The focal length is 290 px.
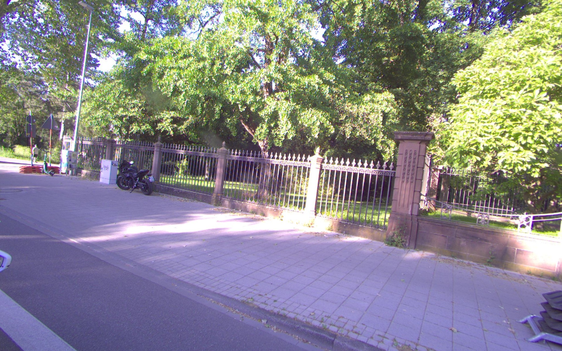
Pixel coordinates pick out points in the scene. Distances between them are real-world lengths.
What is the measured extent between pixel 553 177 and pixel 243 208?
842 centimetres

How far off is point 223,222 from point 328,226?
2906 mm

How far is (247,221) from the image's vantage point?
323 inches

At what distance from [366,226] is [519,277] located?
321 centimetres

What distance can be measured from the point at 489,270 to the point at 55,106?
316 ft

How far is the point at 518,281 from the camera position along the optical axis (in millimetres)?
5340

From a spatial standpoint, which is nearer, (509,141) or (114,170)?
(509,141)

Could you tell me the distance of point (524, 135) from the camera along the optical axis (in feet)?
15.7

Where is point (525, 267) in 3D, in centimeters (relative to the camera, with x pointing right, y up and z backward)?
(498, -166, -592)

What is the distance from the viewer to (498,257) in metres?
6.14

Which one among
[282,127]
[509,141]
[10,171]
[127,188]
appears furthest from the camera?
[10,171]

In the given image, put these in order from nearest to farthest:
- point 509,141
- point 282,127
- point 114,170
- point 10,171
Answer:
point 509,141 → point 282,127 → point 114,170 → point 10,171

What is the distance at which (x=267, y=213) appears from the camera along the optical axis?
30.1 feet

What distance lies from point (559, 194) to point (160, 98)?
45.4 feet

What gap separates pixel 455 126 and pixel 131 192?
36.0ft

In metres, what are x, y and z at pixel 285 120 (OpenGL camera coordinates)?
(0.09, 1.75, -8.28)

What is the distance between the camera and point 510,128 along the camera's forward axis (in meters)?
4.92

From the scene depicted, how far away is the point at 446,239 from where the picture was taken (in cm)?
663

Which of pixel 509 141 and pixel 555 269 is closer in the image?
pixel 509 141

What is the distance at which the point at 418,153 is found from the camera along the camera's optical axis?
272 inches

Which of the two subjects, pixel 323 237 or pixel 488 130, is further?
pixel 323 237

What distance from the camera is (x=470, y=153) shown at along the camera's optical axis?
5559 millimetres

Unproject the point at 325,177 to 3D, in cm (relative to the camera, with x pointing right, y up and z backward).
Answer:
(123, 18, -830)
